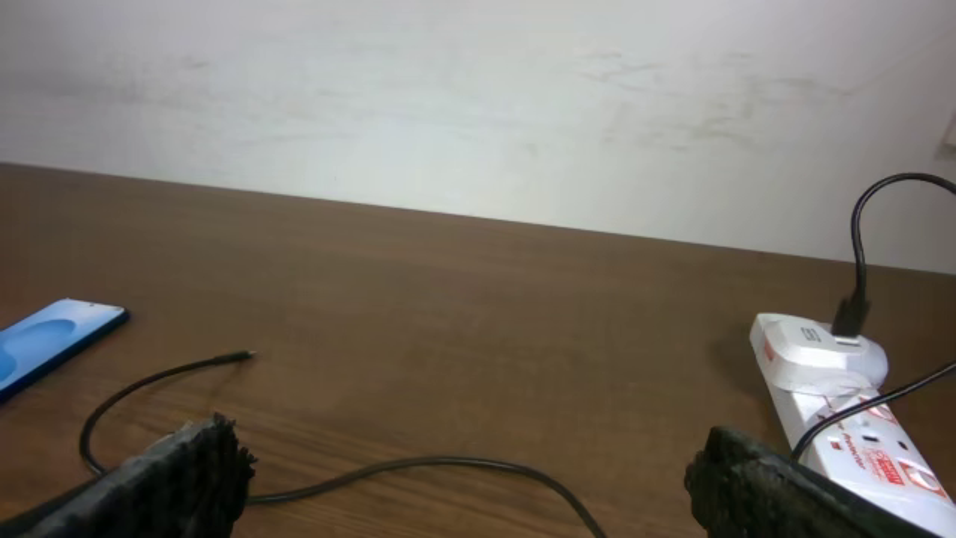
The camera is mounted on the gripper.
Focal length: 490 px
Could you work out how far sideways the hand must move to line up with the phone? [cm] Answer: 34.4 left
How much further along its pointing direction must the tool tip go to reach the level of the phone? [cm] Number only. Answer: 25.1
